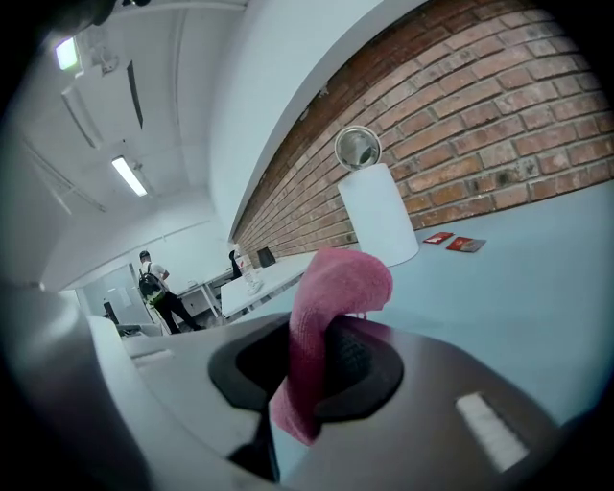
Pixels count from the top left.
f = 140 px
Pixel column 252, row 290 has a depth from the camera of 53 cm.
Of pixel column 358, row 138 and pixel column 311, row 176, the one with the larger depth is pixel column 311, row 176.
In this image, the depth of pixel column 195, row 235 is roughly 302 cm.
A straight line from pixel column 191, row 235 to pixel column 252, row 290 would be 361 cm long.
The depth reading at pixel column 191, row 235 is 297 cm.
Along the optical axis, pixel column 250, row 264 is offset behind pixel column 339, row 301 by 62 cm.
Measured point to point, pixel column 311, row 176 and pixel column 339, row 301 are 74 cm apart.
